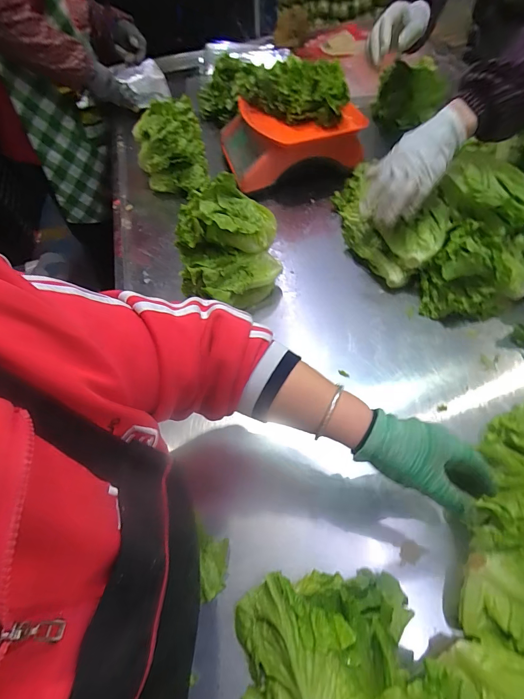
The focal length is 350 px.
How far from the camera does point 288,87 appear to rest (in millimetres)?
748

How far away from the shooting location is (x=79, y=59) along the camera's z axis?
0.92 m

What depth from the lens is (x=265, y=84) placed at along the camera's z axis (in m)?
0.78

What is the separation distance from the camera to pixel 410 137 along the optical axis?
58.3 centimetres

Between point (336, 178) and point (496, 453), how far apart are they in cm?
68.3

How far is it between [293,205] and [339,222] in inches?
4.74

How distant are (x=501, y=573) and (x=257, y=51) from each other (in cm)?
154.0

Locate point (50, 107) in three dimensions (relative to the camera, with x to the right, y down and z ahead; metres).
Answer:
(-0.605, -0.688, 1.018)

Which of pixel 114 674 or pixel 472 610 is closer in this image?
pixel 114 674

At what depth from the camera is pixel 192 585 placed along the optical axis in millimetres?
282

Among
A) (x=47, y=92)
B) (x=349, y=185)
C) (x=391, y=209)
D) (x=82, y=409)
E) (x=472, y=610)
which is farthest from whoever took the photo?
(x=47, y=92)

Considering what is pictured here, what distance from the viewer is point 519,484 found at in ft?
1.26

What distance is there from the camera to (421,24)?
66.0 centimetres

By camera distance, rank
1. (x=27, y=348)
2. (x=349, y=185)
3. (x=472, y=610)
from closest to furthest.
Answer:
(x=27, y=348)
(x=472, y=610)
(x=349, y=185)

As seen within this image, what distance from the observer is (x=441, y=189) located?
64.6 cm

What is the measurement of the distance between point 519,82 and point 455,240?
21.9cm

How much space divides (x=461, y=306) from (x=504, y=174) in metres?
0.27

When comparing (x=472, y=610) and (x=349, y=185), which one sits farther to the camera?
(x=349, y=185)

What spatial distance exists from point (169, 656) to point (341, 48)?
1558 millimetres

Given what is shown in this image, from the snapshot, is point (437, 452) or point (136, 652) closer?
point (136, 652)

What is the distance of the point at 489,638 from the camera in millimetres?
342

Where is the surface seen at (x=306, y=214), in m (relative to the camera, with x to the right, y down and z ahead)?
(0.100, -0.303, 0.807)

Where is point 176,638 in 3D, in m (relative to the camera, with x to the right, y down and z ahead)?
(-0.065, 0.221, 0.262)
